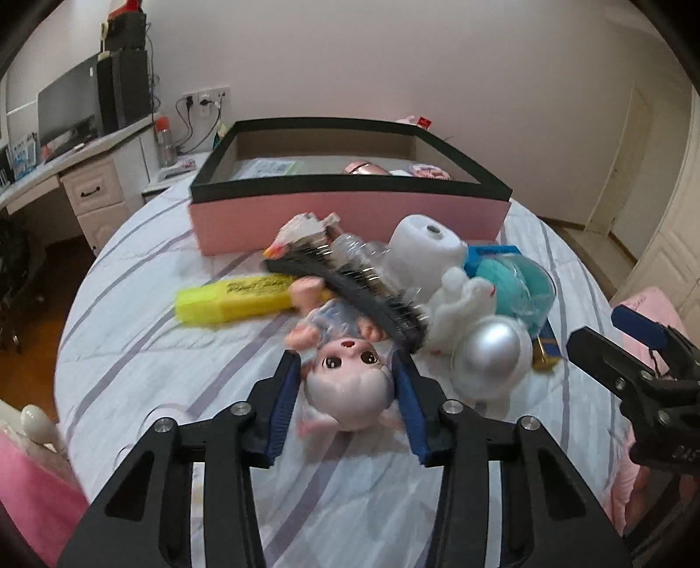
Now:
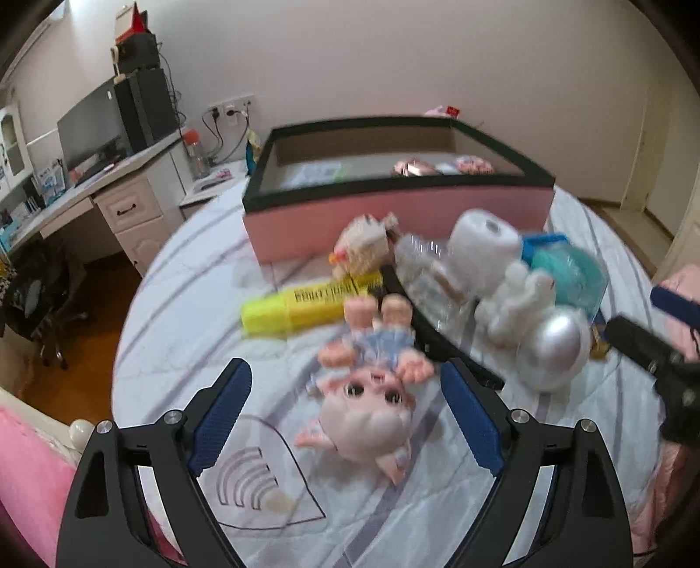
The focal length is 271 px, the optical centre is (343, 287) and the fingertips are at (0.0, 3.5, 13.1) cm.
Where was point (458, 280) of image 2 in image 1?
[393, 282]
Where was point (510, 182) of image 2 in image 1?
[464, 192]
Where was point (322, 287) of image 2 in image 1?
[257, 281]
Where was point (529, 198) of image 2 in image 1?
[483, 208]
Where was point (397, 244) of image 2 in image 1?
[334, 243]
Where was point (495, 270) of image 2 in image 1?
[432, 274]
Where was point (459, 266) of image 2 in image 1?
[394, 269]
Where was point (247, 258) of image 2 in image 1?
[191, 248]
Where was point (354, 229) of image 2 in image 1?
[293, 226]
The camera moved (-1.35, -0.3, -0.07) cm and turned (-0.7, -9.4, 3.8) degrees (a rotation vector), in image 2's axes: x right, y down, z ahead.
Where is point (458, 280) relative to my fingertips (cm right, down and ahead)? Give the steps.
In image 1: (393, 282)
Lens distortion: too large to triangulate
Depth by eye ≈ 14.9 cm
Right of the camera ≈ 6.8 cm
Down from the camera ≈ -0.4 cm
Offset = (right, down, depth) − fingertips = (6.8, -0.4, 14.9) − (0.0, 3.5, 13.1) = (6.8, -3.9, 1.8) cm
Between the fingers? no
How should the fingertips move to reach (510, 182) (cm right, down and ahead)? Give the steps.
In image 1: (464, 192)
Lens distortion: too large to triangulate
Depth by eye ≈ 18.0 cm
Right of the camera ≈ 13.8 cm
Down from the camera ≈ -8.7 cm
Offset = (right, down, depth) − fingertips = (13.8, -8.7, 18.0) − (0.0, 3.5, 13.1) = (13.8, -12.2, 4.9) cm
Between the fingers? no
